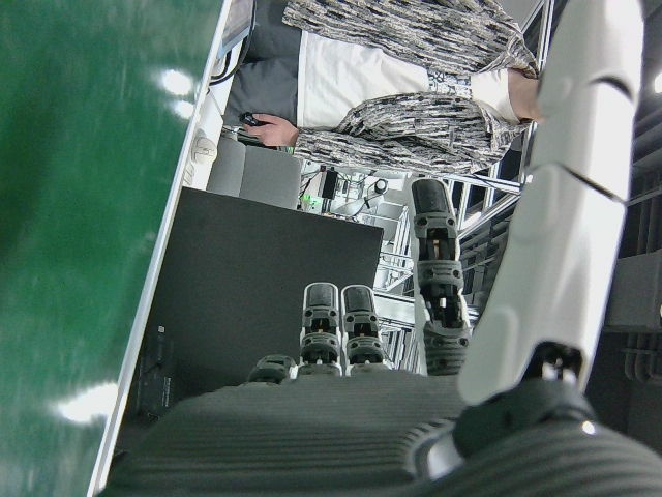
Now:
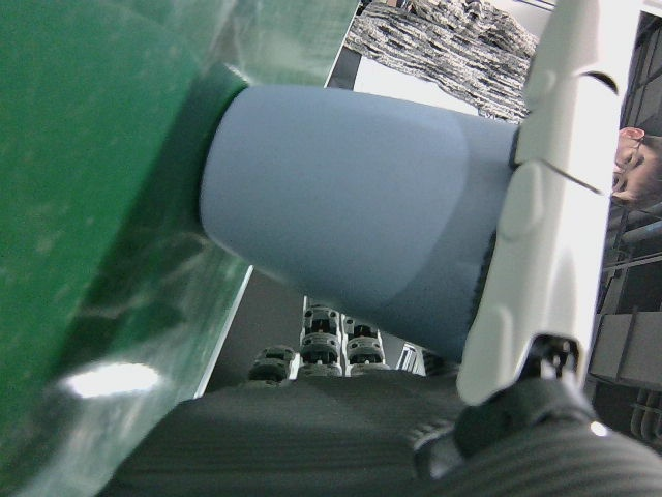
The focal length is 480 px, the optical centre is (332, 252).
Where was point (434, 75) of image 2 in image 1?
[378, 40]
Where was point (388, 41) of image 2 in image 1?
[327, 13]
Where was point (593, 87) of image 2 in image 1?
moved
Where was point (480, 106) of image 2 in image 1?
[428, 65]
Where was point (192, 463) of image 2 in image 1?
on the gripper
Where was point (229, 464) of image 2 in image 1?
on the gripper
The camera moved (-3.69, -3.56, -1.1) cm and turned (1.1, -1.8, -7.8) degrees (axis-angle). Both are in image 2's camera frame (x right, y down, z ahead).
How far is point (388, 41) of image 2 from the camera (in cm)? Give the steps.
In image 1: (327, 13)
Lens distortion: small
Corrected for the turn = (327, 13) rotated by (-1.1, 1.8, 7.8) degrees = (374, 27)
Parallax in x = 374 - 388 = -14 px
Pixels from centre = 374 - 332 = 42 px
Depth = (focal length * move right - pixels from centre * move ahead) / parallax = (480 * (-3.69) - 42 * (-1.1)) / (-14) = (-1771.2 - (-46.2)) / (-14) = -1725 / (-14) = 123.2 cm
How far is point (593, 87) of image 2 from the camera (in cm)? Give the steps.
In image 1: it moved, so can't triangulate
Estimated depth ≈ 9.5 cm
